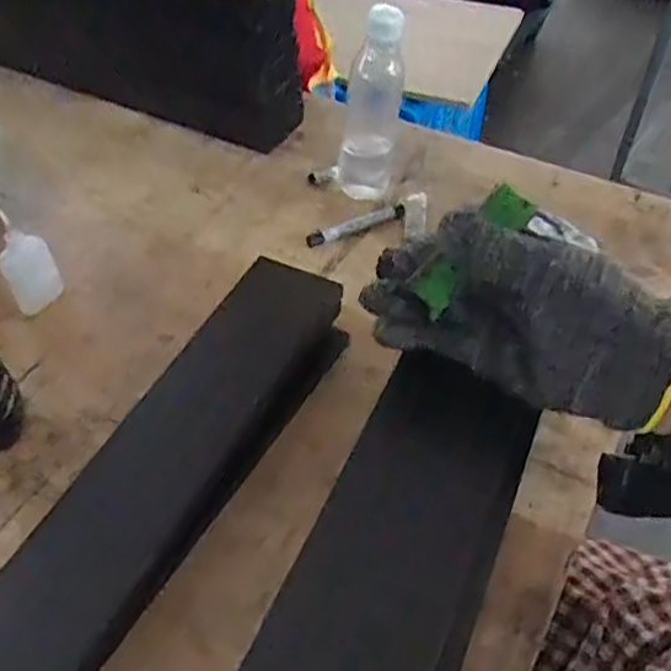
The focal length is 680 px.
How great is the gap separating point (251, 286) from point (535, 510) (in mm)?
273

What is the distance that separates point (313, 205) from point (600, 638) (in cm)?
48.5

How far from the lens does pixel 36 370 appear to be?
1.901 ft

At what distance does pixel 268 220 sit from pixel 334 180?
0.08 m

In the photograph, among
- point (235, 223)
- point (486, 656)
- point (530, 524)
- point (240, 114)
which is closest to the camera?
point (486, 656)

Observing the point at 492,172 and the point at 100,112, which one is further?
the point at 100,112

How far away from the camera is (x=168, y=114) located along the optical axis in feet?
2.73

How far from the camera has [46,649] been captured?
431mm

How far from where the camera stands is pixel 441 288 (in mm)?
360

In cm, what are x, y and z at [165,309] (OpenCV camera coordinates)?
(-15.5, -2.4, 62.3)

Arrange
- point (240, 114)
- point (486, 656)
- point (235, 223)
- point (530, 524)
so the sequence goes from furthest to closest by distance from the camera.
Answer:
point (240, 114) → point (235, 223) → point (530, 524) → point (486, 656)

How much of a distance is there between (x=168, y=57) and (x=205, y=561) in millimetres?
560

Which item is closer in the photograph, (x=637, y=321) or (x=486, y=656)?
(x=637, y=321)

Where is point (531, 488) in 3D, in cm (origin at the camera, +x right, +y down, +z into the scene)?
(14.3, 11.2, 49.7)

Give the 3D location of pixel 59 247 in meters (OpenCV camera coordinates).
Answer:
(-0.268, -0.085, 0.664)

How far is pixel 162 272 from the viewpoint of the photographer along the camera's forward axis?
64.6 centimetres

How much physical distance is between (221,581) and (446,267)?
275 millimetres

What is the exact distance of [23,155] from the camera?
0.76 m

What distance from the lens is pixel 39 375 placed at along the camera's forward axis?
575 millimetres

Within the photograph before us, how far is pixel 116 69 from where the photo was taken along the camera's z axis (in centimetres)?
81.9

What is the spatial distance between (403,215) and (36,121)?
45.0 centimetres

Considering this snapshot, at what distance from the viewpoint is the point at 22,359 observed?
595 mm

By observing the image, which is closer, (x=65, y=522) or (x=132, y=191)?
(x=65, y=522)
